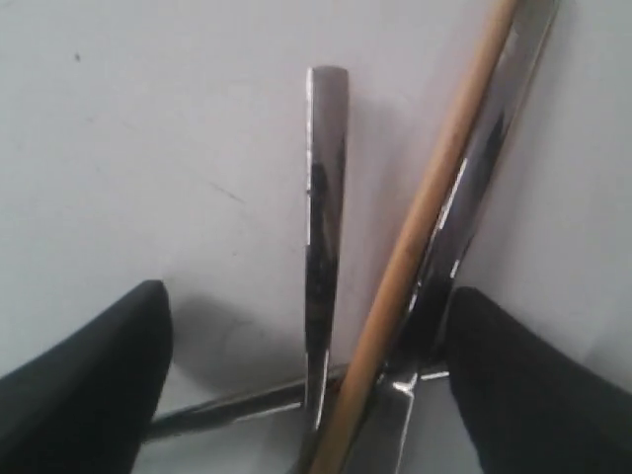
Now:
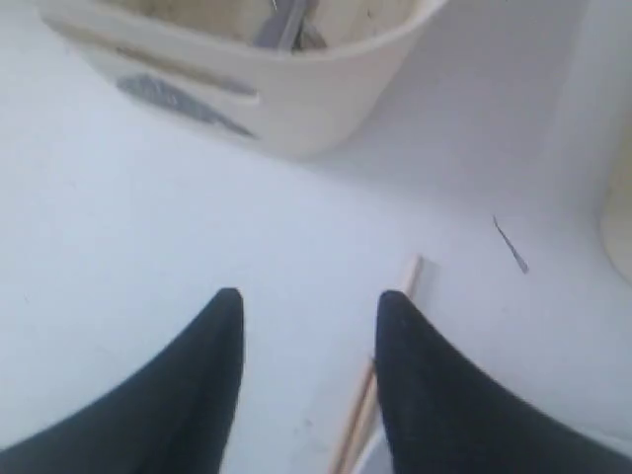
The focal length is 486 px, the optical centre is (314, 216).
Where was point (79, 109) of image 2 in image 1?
out of view
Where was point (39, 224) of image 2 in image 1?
out of view
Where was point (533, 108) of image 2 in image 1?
out of view
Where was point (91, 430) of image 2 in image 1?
on the gripper
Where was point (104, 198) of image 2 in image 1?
out of view
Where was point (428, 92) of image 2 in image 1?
out of view
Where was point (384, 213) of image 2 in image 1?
out of view
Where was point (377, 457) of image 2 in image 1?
out of view
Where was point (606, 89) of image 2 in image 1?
out of view
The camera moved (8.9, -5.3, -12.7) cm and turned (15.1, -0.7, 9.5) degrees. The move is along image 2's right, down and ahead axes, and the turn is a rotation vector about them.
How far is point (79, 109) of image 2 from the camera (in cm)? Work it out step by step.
Match in image 1: out of view, so can't triangulate
Estimated depth ≈ 30.2 cm
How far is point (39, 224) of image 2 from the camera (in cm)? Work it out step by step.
Match in image 1: out of view, so can't triangulate
Estimated depth ≈ 28.1 cm
